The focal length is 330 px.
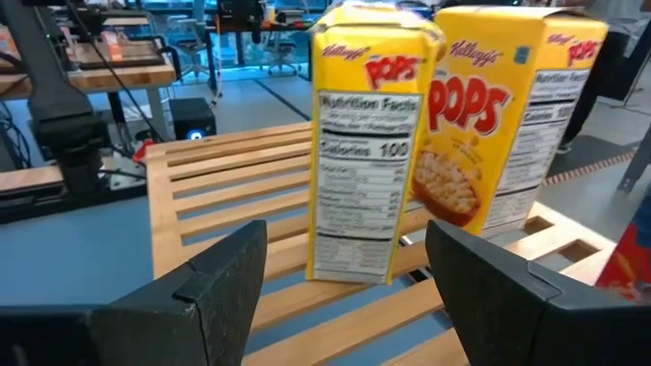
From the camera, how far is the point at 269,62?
15.789 ft

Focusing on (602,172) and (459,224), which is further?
(602,172)

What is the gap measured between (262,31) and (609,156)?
3.694 metres

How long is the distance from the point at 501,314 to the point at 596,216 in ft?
8.605

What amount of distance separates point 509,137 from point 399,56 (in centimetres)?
8.6

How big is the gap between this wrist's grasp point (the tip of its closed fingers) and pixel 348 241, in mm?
42

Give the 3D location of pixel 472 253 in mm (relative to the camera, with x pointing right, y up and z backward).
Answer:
(36, -18, -80)

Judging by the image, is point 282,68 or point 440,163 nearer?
point 440,163

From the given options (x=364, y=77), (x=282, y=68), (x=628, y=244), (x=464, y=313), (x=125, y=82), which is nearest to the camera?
(x=464, y=313)

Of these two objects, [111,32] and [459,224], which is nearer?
[459,224]

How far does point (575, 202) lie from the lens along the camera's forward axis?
86.67 inches

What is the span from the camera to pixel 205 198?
23.4cm

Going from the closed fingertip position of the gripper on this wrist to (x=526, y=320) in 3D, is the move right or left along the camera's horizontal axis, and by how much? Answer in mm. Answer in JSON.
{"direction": "right", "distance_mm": 28}

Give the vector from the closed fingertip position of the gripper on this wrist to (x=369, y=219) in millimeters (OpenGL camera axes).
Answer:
(10, 2, -33)

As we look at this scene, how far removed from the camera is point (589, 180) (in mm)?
2472

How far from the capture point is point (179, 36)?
3908 mm

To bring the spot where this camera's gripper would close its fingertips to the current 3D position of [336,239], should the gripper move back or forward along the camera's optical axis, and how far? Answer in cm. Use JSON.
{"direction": "forward", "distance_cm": 4.1}

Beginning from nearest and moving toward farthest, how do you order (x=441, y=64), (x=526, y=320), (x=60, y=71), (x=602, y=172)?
(x=526, y=320) < (x=441, y=64) < (x=60, y=71) < (x=602, y=172)

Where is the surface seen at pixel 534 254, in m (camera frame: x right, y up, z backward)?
(0.123, -0.043, -0.191)

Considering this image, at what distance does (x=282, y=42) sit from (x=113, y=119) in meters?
2.846

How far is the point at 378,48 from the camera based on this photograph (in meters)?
0.108

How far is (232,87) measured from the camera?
4314mm

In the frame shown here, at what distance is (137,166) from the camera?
574 mm

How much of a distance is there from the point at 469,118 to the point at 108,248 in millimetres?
458

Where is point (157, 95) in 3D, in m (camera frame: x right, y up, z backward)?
(-0.727, 0.377, -1.453)

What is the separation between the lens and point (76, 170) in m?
0.496

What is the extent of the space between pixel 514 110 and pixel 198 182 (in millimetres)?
213
